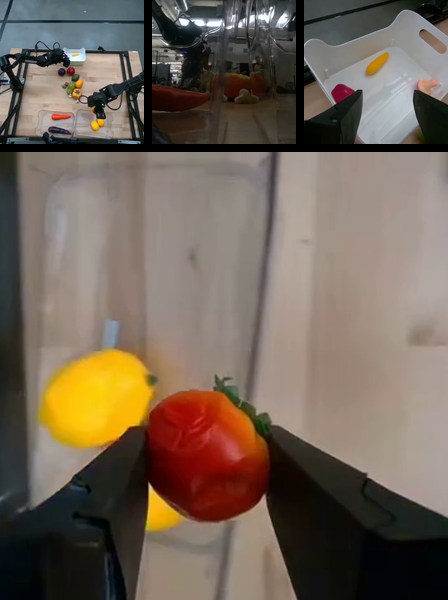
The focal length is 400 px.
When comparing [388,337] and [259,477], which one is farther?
[388,337]

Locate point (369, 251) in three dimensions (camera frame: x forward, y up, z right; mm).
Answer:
(210, 61, 70)

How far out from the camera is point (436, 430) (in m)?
0.215

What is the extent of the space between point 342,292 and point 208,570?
0.606 ft

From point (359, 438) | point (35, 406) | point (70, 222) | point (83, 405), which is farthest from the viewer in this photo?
point (35, 406)

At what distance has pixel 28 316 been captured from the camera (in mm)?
265

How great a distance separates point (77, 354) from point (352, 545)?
0.750 ft

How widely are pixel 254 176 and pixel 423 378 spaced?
0.134 meters

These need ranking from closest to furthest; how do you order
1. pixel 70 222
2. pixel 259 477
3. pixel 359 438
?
1. pixel 259 477
2. pixel 359 438
3. pixel 70 222

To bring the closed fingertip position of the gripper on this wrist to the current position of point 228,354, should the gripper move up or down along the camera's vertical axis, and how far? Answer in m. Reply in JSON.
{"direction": "up", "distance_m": 0.031}

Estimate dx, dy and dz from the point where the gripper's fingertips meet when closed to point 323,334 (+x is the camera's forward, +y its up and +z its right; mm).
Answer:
(112, 41, 55)

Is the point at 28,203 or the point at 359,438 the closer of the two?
the point at 359,438

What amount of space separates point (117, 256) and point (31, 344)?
0.089 meters

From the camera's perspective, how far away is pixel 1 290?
0.874 ft

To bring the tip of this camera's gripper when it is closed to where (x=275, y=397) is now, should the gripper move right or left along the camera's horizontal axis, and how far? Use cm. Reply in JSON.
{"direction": "right", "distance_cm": 3.2}

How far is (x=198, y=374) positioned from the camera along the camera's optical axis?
0.790 ft

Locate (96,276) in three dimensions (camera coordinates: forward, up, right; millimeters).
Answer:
(248, 62, -80)

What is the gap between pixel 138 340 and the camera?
247 millimetres

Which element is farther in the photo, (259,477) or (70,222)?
(70,222)

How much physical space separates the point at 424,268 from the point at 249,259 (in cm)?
8.4

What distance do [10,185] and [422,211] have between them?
0.242 m

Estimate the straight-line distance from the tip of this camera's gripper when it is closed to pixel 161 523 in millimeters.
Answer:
115

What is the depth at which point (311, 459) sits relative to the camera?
86mm

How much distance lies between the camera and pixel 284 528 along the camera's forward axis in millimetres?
96

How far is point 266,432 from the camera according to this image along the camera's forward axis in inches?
4.10

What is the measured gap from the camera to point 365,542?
64 mm

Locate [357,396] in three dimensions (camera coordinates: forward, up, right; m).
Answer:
(0.221, -0.011, 0.068)
